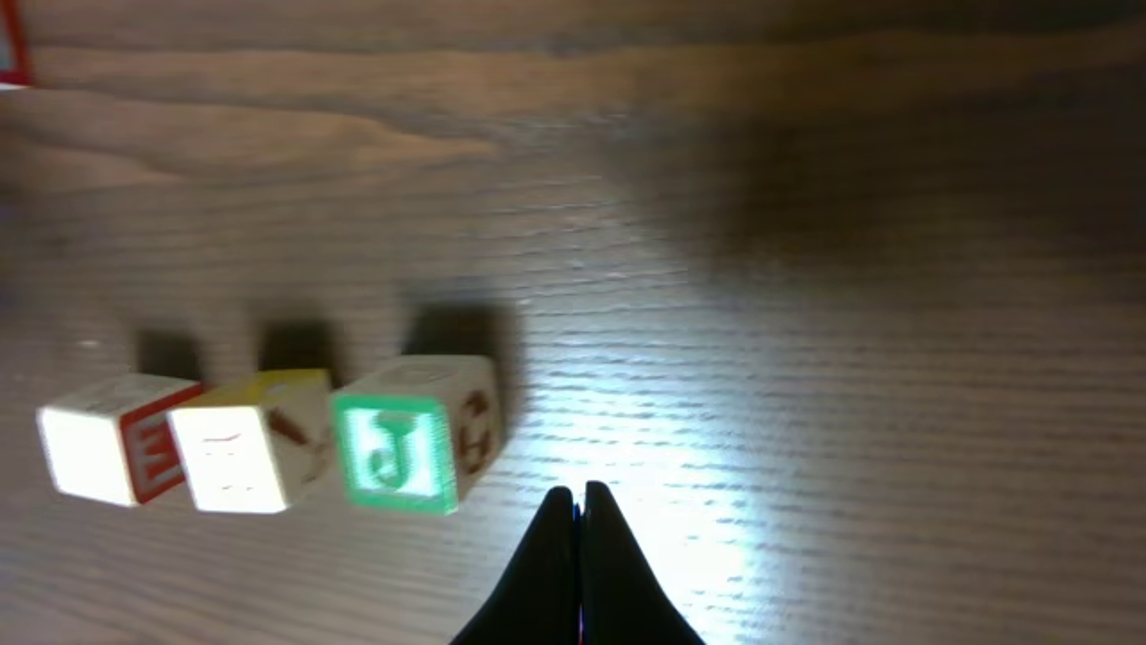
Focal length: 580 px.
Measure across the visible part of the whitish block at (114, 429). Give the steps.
Physical size ≈ 4.1 cm
Edges: (103, 500), (124, 374)
Apparent size = √((124 − 103)² + (500 − 374)²) = 128 px
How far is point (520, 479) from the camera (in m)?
0.164
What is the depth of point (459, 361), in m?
0.154
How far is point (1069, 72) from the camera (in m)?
0.108
